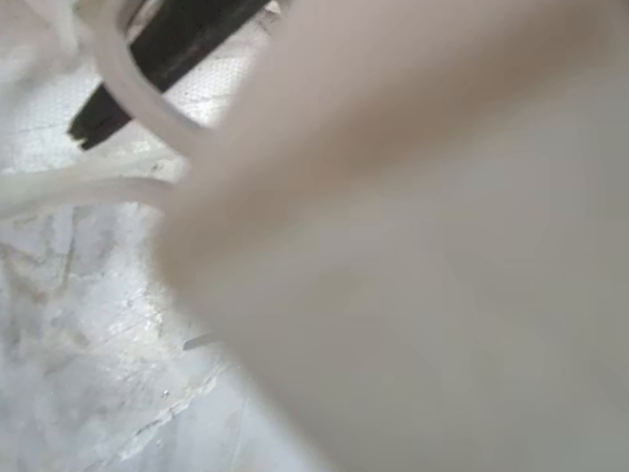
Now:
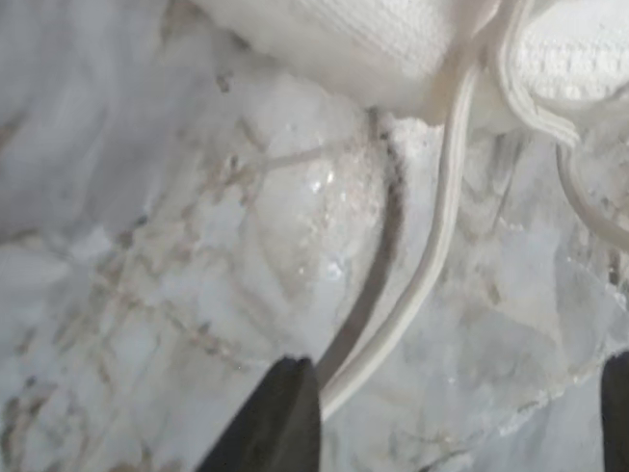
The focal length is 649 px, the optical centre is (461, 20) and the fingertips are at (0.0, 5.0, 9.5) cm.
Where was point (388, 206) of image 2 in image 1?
out of view
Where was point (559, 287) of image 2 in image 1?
[157, 316]
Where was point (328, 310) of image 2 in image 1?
out of view
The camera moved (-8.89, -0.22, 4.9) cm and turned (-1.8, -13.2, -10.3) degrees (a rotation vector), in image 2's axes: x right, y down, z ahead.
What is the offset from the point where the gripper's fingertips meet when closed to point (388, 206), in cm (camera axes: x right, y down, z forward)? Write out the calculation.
In image 1: out of view, so can't triangulate
Depth by eye ≈ 15.0 cm
Right of the camera ≈ -1.7 cm
Down from the camera ≈ 4.0 cm
Offset = (right, down, depth) - fingertips = (-1.7, 4.0, 15.0) - (0.0, 5.0, 9.5) = (-1.7, -1.0, 5.5) cm
If I closed now, would that point be between the fingertips? no
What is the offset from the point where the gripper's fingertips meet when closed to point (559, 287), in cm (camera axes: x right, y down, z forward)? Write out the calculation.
In image 1: (157, 316)
Lens distortion: small
With the camera's turn undone = (157, 316) rotated by (1.8, 13.2, 10.3) degrees = (286, 228)
Shift in x = 286 - 559 = -273 px
Pixels from centre = 286 - 461 = -175 px
Depth = (focal length × move right - pixels from centre × move ahead) / shift = (649 × (-8.89) - (-175) × 4.9) / (-273) = (-5769.61 - (-857.5)) / (-273) = -4912.11 / (-273) = 18.0 cm
Right of the camera ≈ 2.7 cm
Down from the camera ≈ 6.9 cm
Offset = (right, down, depth) - fingertips = (2.7, 6.9, 18.0) - (0.0, 5.0, 9.5) = (2.7, 1.9, 8.5) cm
If I closed now, would that point be between the fingertips? no
